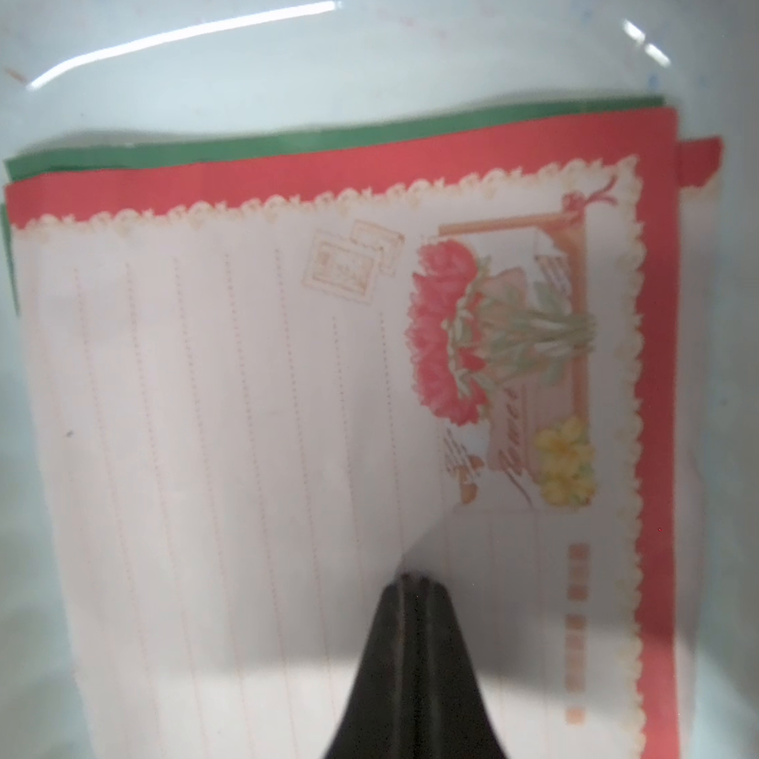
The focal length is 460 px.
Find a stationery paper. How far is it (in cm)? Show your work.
Position in the image: (352, 367)
Endpoints: (37, 436), (676, 434)
Apparent span = sqrt((676 - 37)^2 + (436 - 434)^2) = 639 px
True span: about 12.7 cm
Depth = focal length * true span / apparent span = 460 * 12.7 / 639 = 9.1 cm
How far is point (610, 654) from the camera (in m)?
0.095
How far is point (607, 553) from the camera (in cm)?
9.2
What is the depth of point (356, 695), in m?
0.067
